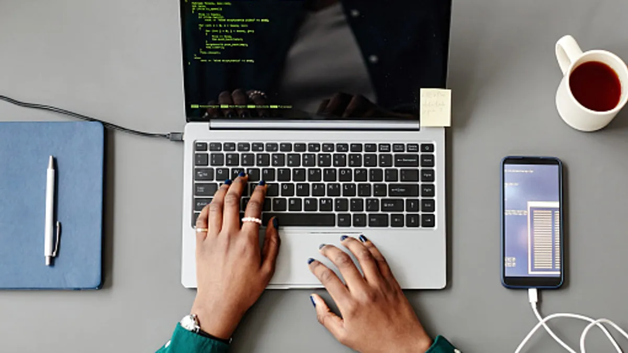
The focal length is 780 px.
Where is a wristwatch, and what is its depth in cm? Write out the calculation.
Location: (195, 328)
Opposite edges: (181, 319), (228, 343)
Span in the image = sqrt((228 - 181)**2 + (343 - 319)**2) = 53 px
Real span ~ 6.4 cm
Distance = focal length * real span / span in the image = 780 * 6.4 / 53 = 94.2 cm
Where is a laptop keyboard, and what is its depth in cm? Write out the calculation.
Location: (326, 181)
Opposite edges: (194, 171), (433, 190)
Span in the image = sqrt((433 - 194)**2 + (190 - 171)**2) = 240 px
Real span ~ 29.6 cm
Distance = focal length * real span / span in the image = 780 * 29.6 / 240 = 96.2 cm
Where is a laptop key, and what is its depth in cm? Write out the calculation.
Location: (302, 219)
Opposite edges: (261, 217), (335, 220)
Span in the image = sqrt((335 - 261)**2 + (220 - 217)**2) = 74 px
Real span ~ 9.0 cm
Distance = focal length * real span / span in the image = 780 * 9.0 / 74 = 94.9 cm
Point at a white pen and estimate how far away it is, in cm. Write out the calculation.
Location: (49, 215)
Opposite edges: (49, 265), (51, 156)
Span in the image = sqrt((51 - 49)**2 + (265 - 156)**2) = 109 px
Real span ~ 13.4 cm
Distance = focal length * real span / span in the image = 780 * 13.4 / 109 = 95.9 cm
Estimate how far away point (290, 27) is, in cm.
90.6
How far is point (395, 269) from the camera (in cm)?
94.9
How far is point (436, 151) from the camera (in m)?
0.964
